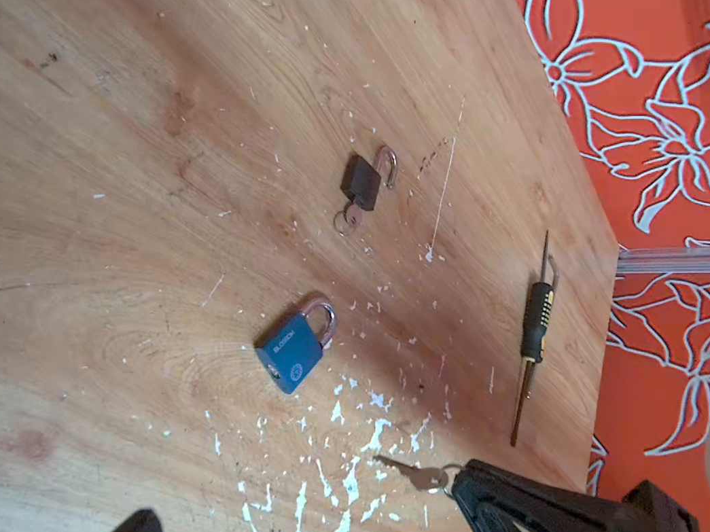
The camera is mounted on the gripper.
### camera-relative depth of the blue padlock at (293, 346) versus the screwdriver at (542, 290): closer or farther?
Closer.

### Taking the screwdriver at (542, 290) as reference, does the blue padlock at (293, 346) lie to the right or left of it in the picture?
Left.

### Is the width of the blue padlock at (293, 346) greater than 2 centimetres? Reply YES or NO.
YES.

